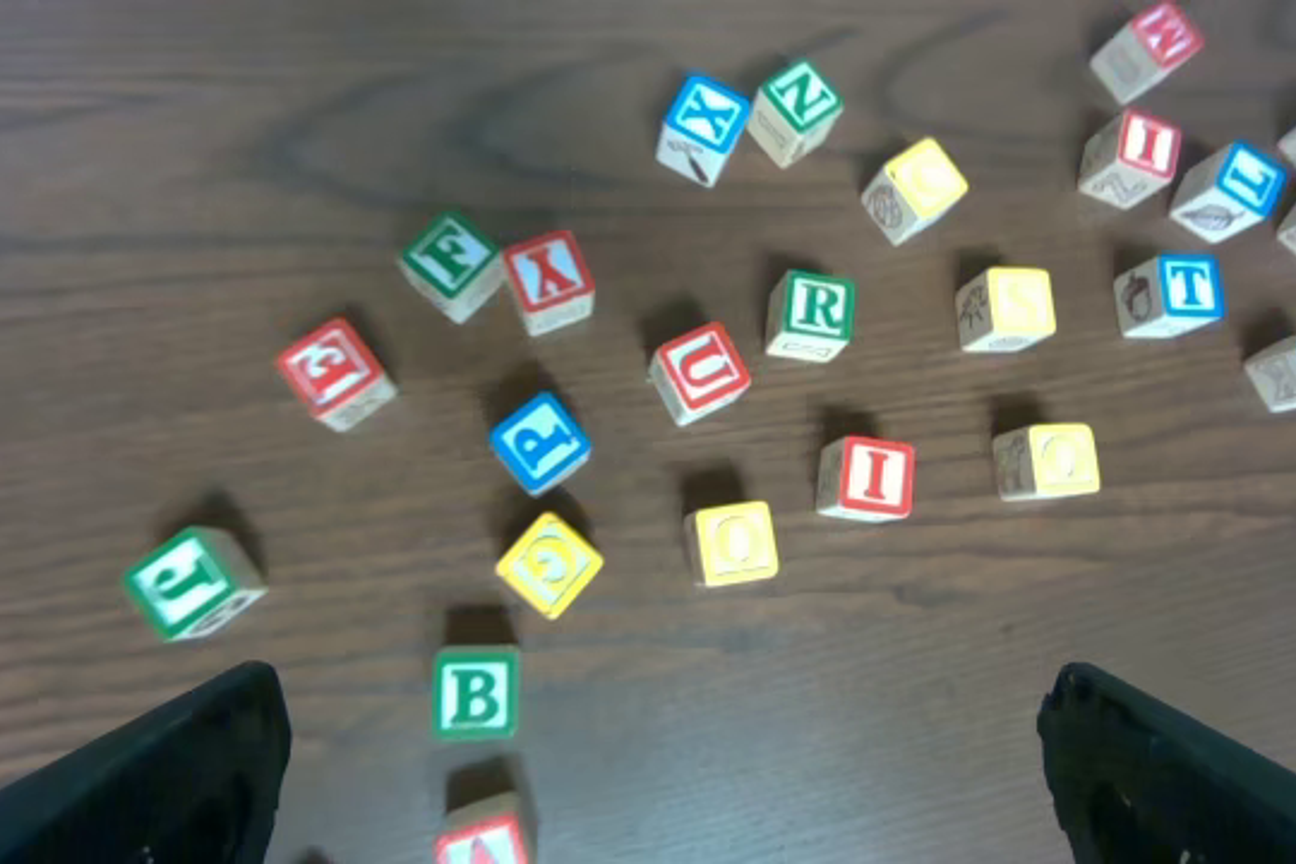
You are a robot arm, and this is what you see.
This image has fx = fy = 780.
**Question:** What's the grasp width for the yellow-faced cube at (548, 565)?
**Answer:** 1.2 in.

**Question:** What's the grasp width for the green-marked cube at (474, 670)?
**Answer:** 1.2 in.

**Question:** Depth reading at the green-marked cube at (474, 670)?
**Answer:** 11.3 in.

**Question:** What's the spatial distance between the wooden cube at (198, 584) and the green-marked cube at (474, 670)?
**Answer:** 4.1 in.

**Question:** what is distance of the yellow-faced cube at (548, 565) to the camera
**Answer:** 11.7 in.

